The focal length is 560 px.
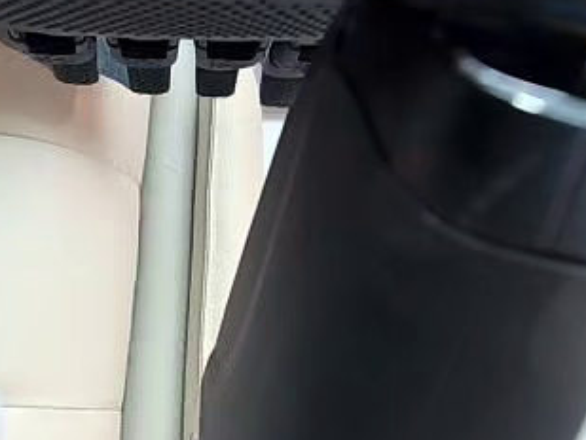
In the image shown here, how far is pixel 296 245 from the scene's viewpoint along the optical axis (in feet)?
0.204

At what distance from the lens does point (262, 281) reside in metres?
0.068

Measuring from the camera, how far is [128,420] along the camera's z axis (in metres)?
0.520

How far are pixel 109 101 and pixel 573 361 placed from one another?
568 millimetres

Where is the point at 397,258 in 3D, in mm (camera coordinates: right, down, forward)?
(9, 3, 55)

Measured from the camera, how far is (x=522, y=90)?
0.049m

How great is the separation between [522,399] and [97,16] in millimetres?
66

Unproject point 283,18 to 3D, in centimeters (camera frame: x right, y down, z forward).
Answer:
(-0.1, -2.5, 6.8)

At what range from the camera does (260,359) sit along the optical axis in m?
0.068

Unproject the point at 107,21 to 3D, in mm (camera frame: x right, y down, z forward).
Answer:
(-26, -28, 75)

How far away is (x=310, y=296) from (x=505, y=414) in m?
0.020

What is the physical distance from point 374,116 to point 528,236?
1.6 cm

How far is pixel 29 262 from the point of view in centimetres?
46.2

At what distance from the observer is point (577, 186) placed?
1.96 inches

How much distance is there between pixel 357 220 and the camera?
2.22 inches

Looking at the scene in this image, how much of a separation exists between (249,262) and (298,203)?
0.048 feet

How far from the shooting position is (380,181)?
54 millimetres
